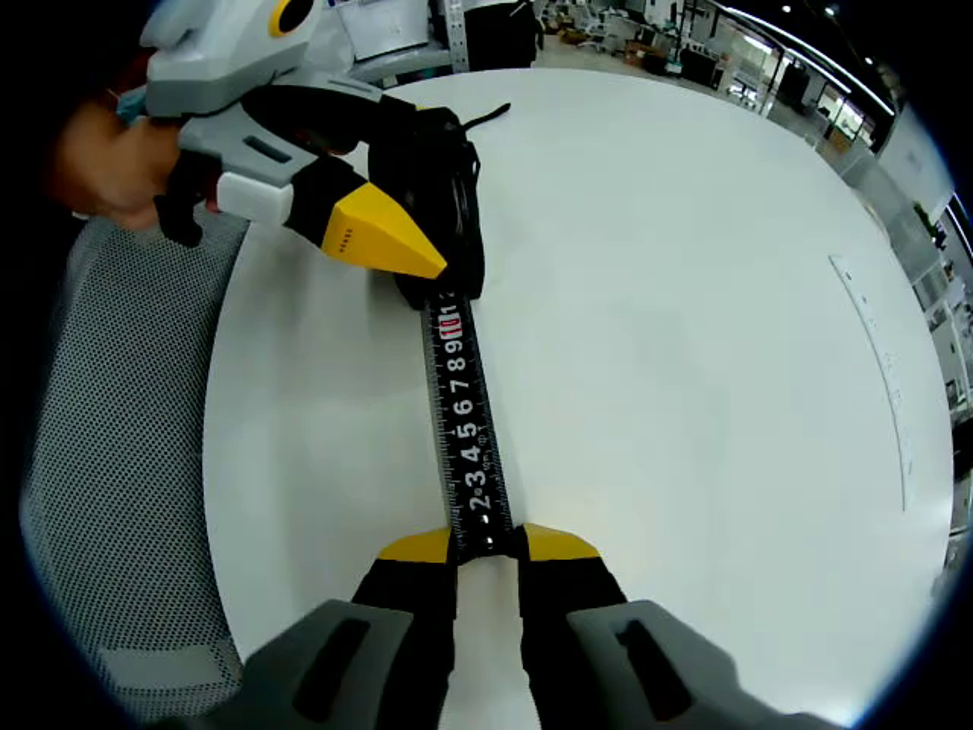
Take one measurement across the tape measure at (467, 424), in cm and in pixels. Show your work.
Physical span ~ 2.3 cm
Edge pixels: (434, 431), (491, 420)
Apparent span = sqrt((491 - 434)**2 + (431 - 420)**2) = 58 px
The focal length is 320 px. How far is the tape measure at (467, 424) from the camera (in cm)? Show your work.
Distance from the camera = focal length * physical span / apparent span = 320 * 2.3 / 58 = 12.7 cm
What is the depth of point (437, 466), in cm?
13.6
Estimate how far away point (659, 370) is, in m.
0.15
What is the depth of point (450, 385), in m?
0.13
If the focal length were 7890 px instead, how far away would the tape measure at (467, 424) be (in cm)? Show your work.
Distance from the camera = focal length * physical span / apparent span = 7890 * 2.3 / 58 = 312.9 cm
